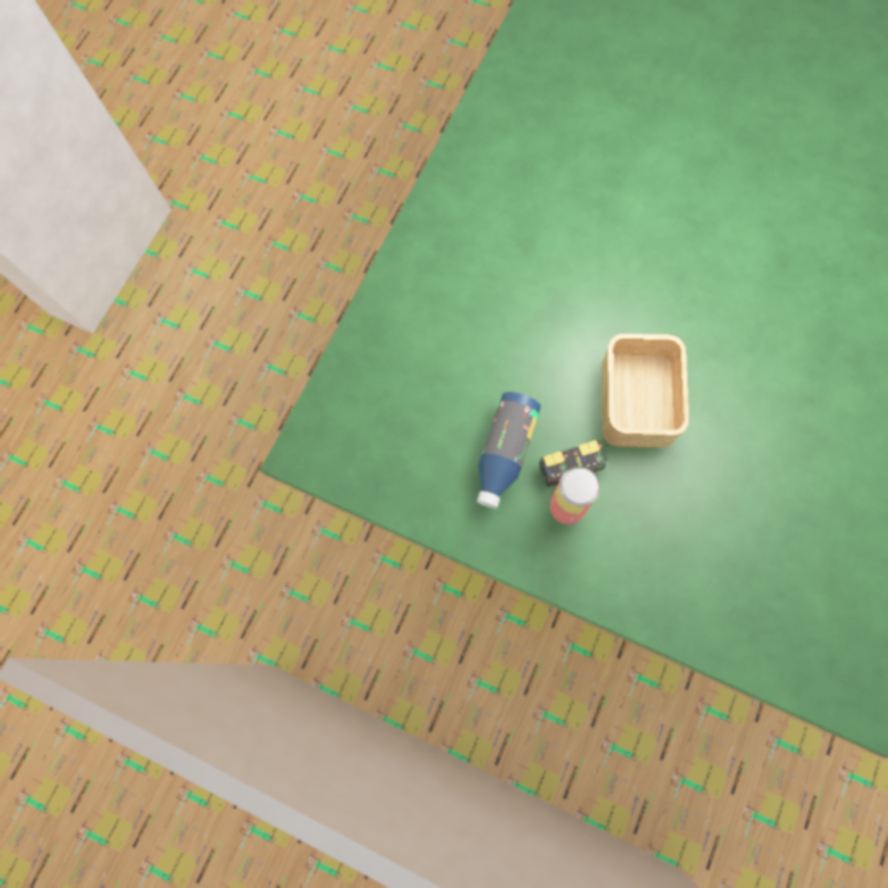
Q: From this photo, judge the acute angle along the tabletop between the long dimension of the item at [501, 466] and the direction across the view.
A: ~71°
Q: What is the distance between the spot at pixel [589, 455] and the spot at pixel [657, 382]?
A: ~0.172 metres
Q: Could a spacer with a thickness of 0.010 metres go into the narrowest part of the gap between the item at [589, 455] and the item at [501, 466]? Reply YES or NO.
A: YES
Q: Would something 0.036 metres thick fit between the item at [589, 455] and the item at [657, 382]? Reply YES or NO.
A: NO
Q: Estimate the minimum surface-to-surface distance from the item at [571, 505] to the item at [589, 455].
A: ~0.010 metres
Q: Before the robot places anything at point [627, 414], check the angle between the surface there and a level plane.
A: ~0°
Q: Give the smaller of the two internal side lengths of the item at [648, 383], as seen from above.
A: ~0.101 metres
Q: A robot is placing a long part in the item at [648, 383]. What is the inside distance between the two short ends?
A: ~0.142 metres
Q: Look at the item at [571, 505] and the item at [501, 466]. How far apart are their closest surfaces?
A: ~0.056 metres
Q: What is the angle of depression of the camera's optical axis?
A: ~73°
